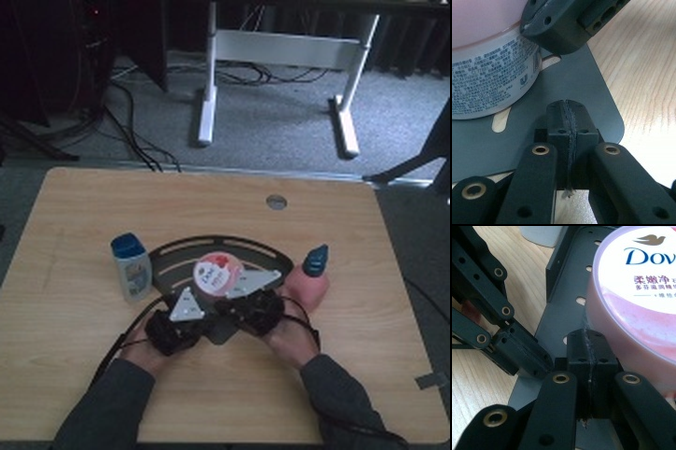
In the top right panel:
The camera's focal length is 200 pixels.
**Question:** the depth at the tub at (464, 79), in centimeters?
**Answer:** 8.1 centimeters.

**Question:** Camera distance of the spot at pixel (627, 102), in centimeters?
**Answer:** 12.8 centimeters.

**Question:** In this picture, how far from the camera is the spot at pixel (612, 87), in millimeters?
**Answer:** 133 millimeters.

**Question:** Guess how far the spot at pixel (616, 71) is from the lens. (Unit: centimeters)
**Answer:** 14.0 centimeters.

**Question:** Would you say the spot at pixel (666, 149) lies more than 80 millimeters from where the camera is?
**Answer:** Yes.

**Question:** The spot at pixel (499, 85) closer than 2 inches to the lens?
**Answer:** No.

